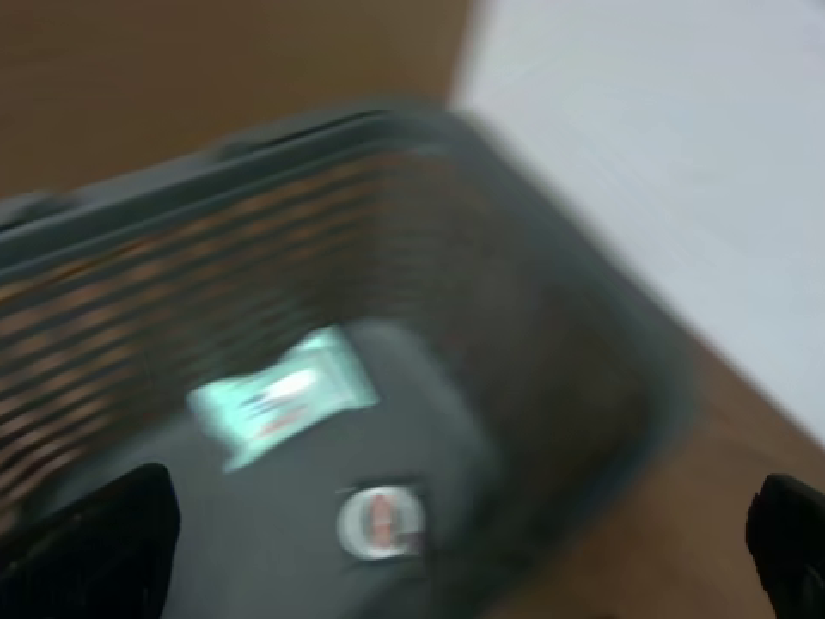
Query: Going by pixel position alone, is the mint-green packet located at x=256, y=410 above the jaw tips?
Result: yes
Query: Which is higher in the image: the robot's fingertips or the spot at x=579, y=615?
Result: the robot's fingertips
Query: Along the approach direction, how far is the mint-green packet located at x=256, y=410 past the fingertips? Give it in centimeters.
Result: 32.1
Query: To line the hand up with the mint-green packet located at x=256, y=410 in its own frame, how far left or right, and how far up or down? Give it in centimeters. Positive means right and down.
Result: [-19.0, 21.6]
